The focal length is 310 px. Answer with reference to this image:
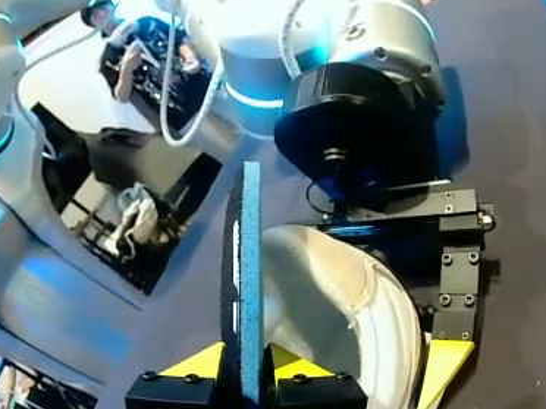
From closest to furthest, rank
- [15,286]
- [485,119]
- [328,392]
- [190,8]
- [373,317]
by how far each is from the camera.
1. [328,392]
2. [373,317]
3. [485,119]
4. [190,8]
5. [15,286]

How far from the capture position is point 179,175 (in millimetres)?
2535

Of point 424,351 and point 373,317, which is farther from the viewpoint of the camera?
point 424,351

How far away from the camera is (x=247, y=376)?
9.2 cm

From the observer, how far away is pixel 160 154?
2.67m

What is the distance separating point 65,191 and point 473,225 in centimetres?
264.1

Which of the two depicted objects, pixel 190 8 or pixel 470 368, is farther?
pixel 190 8

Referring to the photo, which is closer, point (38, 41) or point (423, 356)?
point (423, 356)

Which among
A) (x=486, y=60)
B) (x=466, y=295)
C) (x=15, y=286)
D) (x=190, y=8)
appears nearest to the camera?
(x=466, y=295)

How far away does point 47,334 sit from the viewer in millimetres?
509

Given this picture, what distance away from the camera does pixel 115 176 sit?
2386 millimetres

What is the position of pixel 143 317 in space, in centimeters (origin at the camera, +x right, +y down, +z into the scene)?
(-18.6, 16.1, 39.6)

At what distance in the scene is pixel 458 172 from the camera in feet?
0.72

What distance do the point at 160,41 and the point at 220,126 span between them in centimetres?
57.2

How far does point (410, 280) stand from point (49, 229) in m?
0.71

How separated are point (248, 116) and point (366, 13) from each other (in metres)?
0.18

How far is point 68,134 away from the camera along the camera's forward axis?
2.15 metres

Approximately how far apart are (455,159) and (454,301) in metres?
0.16

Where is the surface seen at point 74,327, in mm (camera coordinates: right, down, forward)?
(-444, 271, 548)

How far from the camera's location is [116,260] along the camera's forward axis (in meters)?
1.97

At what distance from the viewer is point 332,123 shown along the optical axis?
13.3 centimetres

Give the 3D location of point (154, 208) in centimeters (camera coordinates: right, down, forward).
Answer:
(-81.7, 2.2, 203.7)

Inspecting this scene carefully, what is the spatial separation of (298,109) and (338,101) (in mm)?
19
